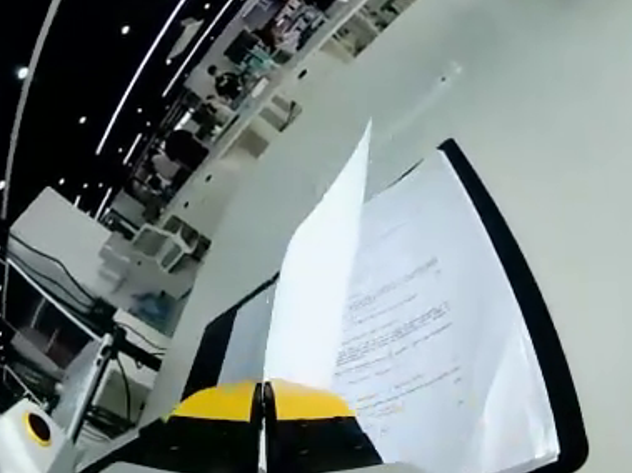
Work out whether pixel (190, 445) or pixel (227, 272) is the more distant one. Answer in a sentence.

Pixel (227, 272) is farther.

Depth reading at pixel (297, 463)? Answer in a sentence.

Its depth is about 6.5 cm.

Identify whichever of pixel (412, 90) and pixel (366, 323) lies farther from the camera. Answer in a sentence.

Pixel (412, 90) is more distant.

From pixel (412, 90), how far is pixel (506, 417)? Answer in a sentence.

The distance is about 47.2 cm.

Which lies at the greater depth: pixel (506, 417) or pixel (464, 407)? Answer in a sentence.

I think pixel (464, 407).

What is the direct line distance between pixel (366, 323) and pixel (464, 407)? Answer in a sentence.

They're about 11.9 cm apart.

